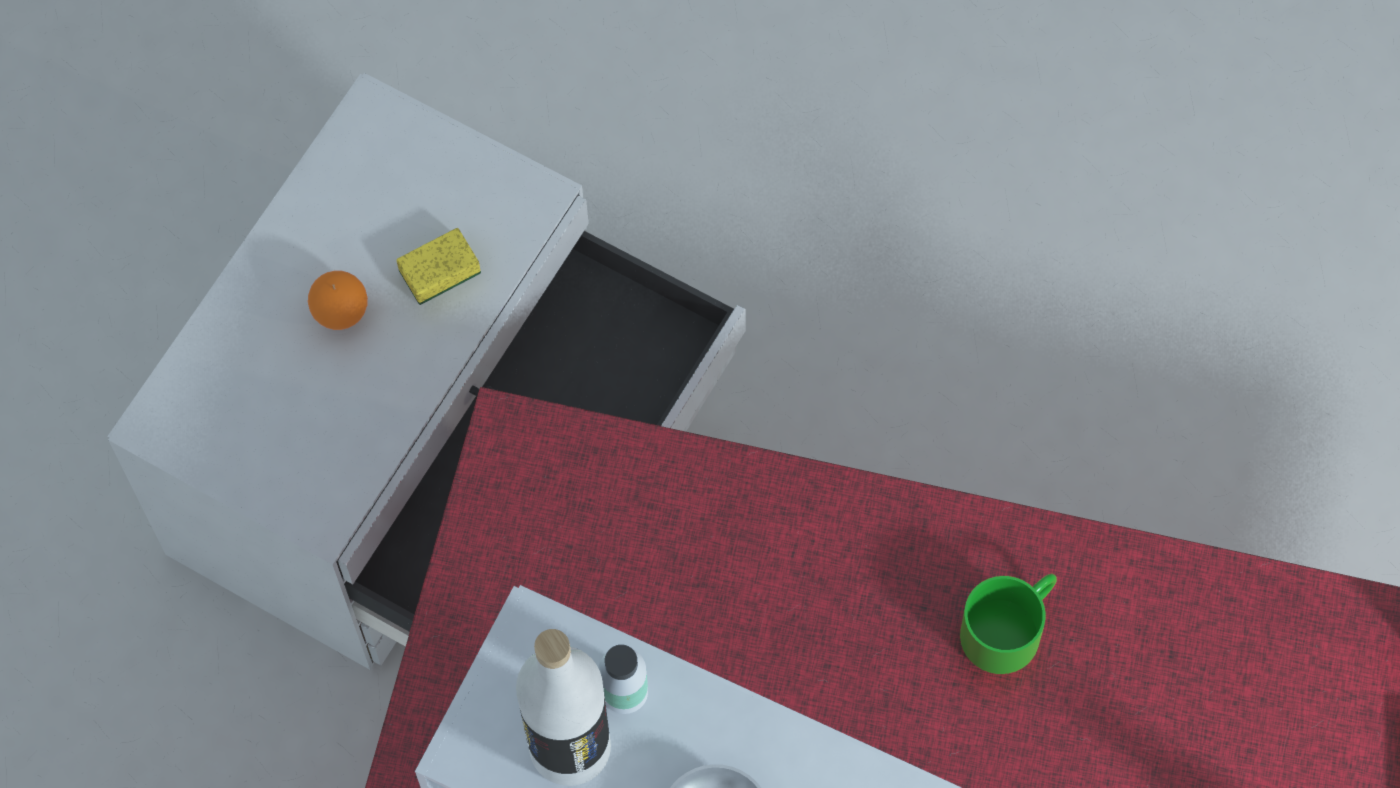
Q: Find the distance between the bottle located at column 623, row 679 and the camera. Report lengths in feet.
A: Along the camera's viewing axis, the bottle located at column 623, row 679 is 9.4 feet out.
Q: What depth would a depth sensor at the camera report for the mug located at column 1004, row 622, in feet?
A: From the lens, the mug located at column 1004, row 622 is about 11.4 feet away.
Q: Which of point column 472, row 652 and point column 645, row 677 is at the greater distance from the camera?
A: Comparing how far point column 472, row 652 and point column 645, row 677 are from the camera, the farther is point column 472, row 652.
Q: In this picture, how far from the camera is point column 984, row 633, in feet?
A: In camera coordinates, point column 984, row 633 has a depth of 11.4 feet.
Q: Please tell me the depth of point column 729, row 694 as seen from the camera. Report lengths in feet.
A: The depth of point column 729, row 694 is 9.7 feet.
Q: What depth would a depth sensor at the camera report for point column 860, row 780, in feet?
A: The distance from the camera to point column 860, row 780 is 9.6 feet.
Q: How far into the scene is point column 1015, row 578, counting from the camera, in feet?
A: The camera's distance to point column 1015, row 578 comes out to 11.2 feet.
